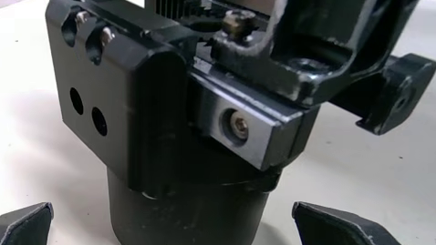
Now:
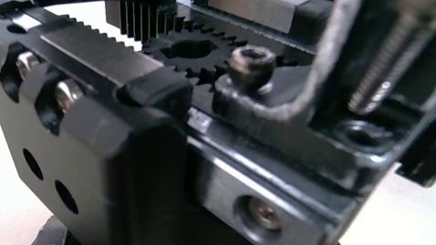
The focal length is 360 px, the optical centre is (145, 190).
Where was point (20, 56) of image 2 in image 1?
[78, 14]
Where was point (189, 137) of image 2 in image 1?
[191, 72]
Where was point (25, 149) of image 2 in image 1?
[72, 88]
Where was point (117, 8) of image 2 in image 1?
out of view
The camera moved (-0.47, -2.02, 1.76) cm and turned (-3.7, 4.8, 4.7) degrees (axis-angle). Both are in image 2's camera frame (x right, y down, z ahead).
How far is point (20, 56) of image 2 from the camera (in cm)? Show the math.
Match in image 1: (78, 14)
Lens distortion: small
With the camera's turn undone = (78, 14) rotated by (3.7, -4.8, -4.7) degrees = (27, -12)
Shift in y = -12 - 56 = -68 px
Pixels from centre = -12 - 190 = -202 px
Depth = (focal length * move down - pixels from centre * move ahead) / shift = (360 * (-2.02) - (-202) * 1.76) / (-68) = (-727.2 - (-355.52)) / (-68) = -371.68 / (-68) = 5.5 cm
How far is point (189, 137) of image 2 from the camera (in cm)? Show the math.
Match in image 1: (191, 72)
Lens distortion: small
With the camera's turn undone = (191, 72) rotated by (3.7, -4.8, -4.7) degrees = (150, 44)
Shift in y = 44 - 137 = -93 px
Pixels from centre = 44 - 190 = -146 px
Depth = (focal length * move down - pixels from centre * move ahead) / shift = (360 * (-2.02) - (-146) * 1.76) / (-93) = (-727.2 - (-256.96)) / (-93) = -470.24 / (-93) = 5.1 cm
